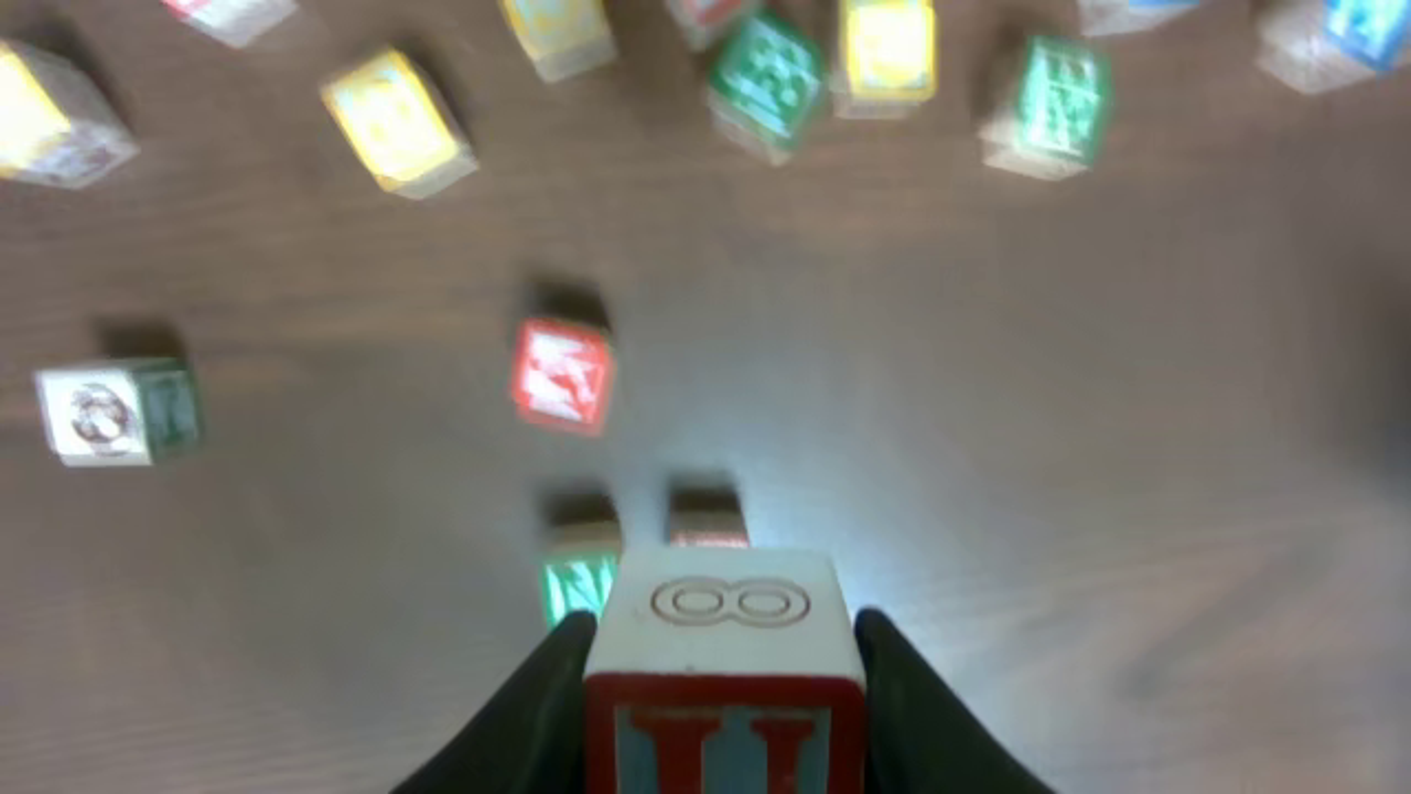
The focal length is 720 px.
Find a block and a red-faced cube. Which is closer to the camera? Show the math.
Block: at (722, 673), depth ≈ 7.2 cm
Red-faced cube: at (561, 389), depth ≈ 25.5 cm
Comparison: 7.2 < 25.5
Closer: block
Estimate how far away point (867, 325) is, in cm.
28.7
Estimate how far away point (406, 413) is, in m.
0.284
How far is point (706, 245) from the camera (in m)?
0.278
